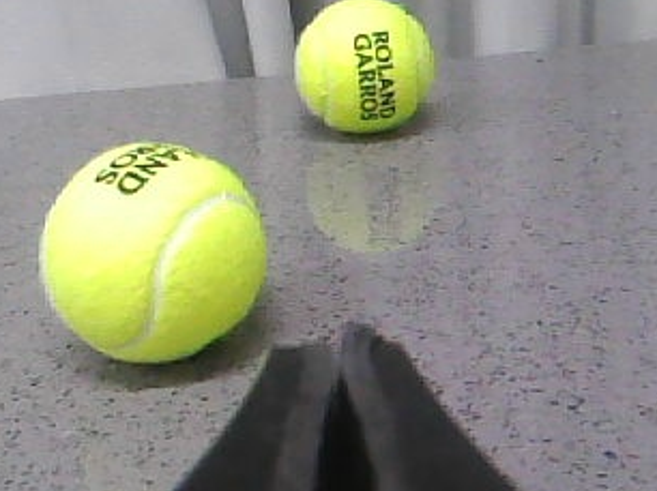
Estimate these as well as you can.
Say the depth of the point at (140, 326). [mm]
Its depth is about 310 mm.
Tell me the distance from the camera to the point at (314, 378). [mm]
Depth: 109 mm.
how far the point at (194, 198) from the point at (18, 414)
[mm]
Estimated: 83 mm.
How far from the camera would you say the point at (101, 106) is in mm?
Looks like 623 mm.
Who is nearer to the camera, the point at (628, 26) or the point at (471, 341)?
The point at (471, 341) is in front.
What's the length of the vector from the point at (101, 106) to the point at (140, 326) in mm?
The distance is about 340 mm.
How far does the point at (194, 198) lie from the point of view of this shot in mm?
Depth: 311 mm.
